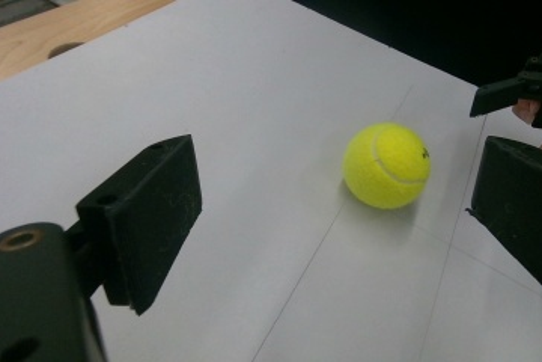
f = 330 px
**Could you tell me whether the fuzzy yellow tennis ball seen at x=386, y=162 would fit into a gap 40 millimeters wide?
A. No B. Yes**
A.

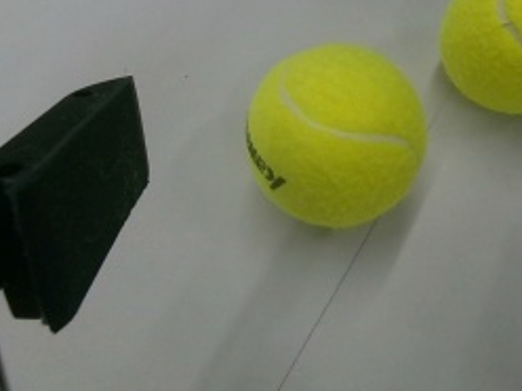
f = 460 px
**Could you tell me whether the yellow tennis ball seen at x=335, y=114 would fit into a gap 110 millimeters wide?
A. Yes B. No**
A.

